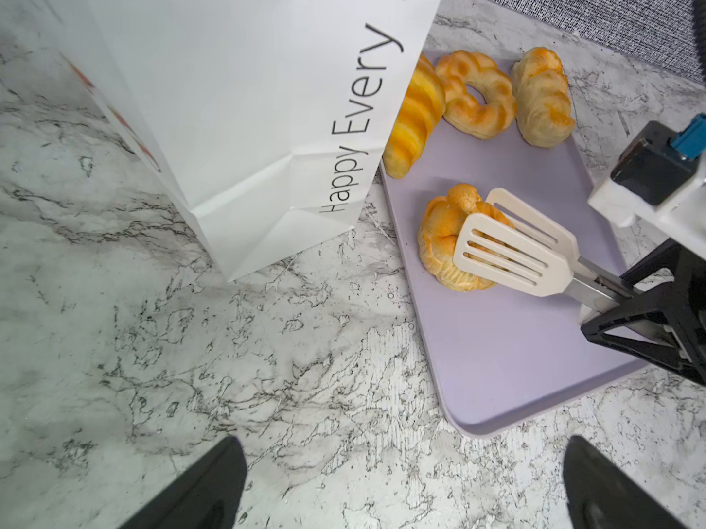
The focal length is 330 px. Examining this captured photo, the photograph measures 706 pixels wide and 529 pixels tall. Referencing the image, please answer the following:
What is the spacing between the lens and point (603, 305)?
0.710ft

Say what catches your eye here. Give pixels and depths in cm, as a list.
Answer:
- worktop (71, 323): 24.0 cm
- lavender tray (502, 368): 27.8 cm
- twisted roll (441, 228): 26.9 cm

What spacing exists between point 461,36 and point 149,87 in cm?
43.4

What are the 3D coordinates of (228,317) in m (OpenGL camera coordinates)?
(-0.089, -0.037, -0.257)

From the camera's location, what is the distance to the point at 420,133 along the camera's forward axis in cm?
30.4

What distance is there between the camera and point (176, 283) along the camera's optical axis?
0.847 ft

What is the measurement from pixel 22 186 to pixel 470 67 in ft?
1.328

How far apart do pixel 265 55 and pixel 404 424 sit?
0.791 feet

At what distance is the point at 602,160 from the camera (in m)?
0.397

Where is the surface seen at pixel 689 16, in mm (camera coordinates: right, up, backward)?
(557, 388, -465)

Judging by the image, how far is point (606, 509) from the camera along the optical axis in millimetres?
71

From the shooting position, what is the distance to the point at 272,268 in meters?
0.274

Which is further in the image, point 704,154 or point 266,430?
point 266,430

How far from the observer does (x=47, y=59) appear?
293 millimetres

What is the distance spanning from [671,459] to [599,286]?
0.749 feet

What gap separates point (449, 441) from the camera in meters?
0.255

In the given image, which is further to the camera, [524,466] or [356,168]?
[524,466]
